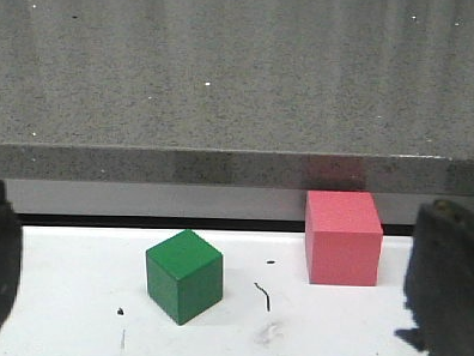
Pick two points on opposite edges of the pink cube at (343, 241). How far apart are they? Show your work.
Real size ~ 8.2 cm
Edge pixels: (342, 284), (345, 191)
Apparent size = sqrt((345 - 342)**2 + (284 - 191)**2) = 93 px
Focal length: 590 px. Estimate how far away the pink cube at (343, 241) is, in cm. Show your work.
Depth = focal length * real size / apparent size = 590 * 8.2 / 93 = 52.0 cm
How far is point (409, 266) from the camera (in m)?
0.103
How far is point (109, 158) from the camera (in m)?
0.570
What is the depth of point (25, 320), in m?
0.493
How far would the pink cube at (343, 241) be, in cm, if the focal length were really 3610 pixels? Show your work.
Depth = focal length * real size / apparent size = 3610 * 8.2 / 93 = 318.3 cm
